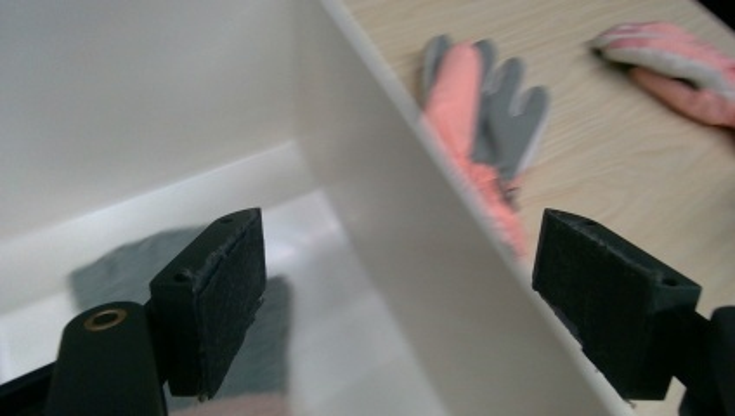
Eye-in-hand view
Range to point [515, 399], in millimetres? Roughly is fine. Use a full sentence.
Point [515, 399] is at a depth of 164 millimeters.

Range to point [531, 111], in millimetres? Roughly is fine. Use a full sentence.
Point [531, 111] is at a depth of 312 millimeters.

Range to point [422, 236], in millimetres? Roughly is fine. Use a full sentence.
Point [422, 236] is at a depth of 188 millimeters.

Range to point [390, 39], in millimetres? Roughly is fine. Use a full sentence.
Point [390, 39] is at a depth of 363 millimeters.

Range to point [522, 198], in millimetres? Roughly is fine. Use a full sentence.
Point [522, 198] is at a depth of 304 millimeters.

Range to point [654, 286], in millimetres? Roughly is fine. Use a full sentence.
Point [654, 286] is at a depth of 65 millimeters.

How far does point [609, 137] lie from the point of view of this shot, in millimetres? Roughly is fine. Use a full sentence.
Relative to the camera, point [609, 137] sits at a depth of 350 millimeters.

I'd like to know the distance between point [654, 286] and point [515, 399]. Give it in millimetres. Roughly is fine. Use a full sentence.
Taking depth into account, point [654, 286] and point [515, 399] are 122 millimeters apart.

